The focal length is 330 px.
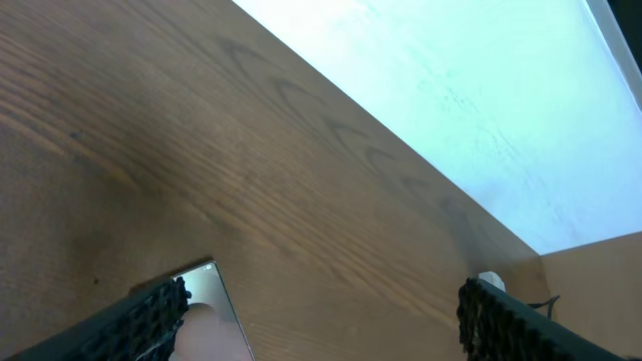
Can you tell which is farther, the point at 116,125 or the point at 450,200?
the point at 450,200

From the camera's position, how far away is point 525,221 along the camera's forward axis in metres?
0.895

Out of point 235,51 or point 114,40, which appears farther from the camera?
point 235,51

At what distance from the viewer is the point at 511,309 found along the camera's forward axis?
74mm

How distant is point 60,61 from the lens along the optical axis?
0.988ft

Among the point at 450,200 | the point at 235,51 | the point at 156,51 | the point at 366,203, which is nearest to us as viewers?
the point at 156,51

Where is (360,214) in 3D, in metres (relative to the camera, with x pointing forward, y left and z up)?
(0.508, -0.058, -0.051)

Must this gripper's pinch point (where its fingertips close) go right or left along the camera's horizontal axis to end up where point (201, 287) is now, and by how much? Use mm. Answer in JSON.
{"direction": "left", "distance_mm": 110}

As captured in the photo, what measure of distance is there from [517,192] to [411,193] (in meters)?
0.345

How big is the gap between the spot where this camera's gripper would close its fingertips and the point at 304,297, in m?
0.302

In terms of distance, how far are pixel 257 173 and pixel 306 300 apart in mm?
162

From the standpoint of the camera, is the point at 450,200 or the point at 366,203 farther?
the point at 450,200

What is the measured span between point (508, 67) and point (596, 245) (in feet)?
2.339

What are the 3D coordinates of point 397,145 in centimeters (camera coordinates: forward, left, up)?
(67.9, -15.5, 7.3)

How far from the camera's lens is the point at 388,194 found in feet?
1.913

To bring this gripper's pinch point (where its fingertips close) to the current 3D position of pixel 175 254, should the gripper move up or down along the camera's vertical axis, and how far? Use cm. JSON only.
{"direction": "down", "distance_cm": 3.4}

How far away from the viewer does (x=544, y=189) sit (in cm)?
78.0

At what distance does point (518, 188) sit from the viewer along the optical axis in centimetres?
79.0

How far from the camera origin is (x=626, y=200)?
0.780 metres

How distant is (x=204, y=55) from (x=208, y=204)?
0.205 meters

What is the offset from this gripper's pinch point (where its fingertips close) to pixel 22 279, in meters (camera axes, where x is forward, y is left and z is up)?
(0.132, 0.211, -0.036)

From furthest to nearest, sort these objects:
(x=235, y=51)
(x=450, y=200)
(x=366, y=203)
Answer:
1. (x=450, y=200)
2. (x=366, y=203)
3. (x=235, y=51)

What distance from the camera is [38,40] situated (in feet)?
0.970

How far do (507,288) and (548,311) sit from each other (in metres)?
0.247

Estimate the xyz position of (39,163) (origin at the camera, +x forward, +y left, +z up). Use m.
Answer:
(0.260, 0.229, 0.014)

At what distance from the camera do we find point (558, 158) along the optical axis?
69.8 cm

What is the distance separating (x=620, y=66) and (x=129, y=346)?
72.9cm
